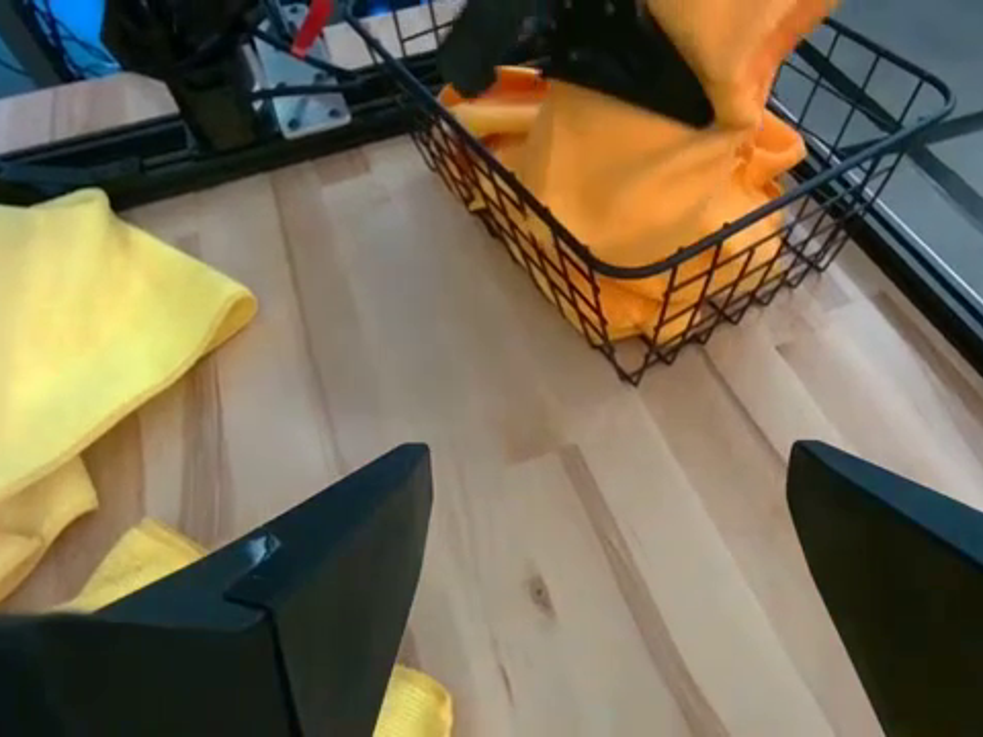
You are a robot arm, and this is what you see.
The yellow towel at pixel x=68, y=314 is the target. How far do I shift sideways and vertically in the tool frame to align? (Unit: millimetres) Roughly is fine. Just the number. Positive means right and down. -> -297, 51
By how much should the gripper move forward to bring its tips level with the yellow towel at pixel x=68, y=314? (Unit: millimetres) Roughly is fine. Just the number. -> 272
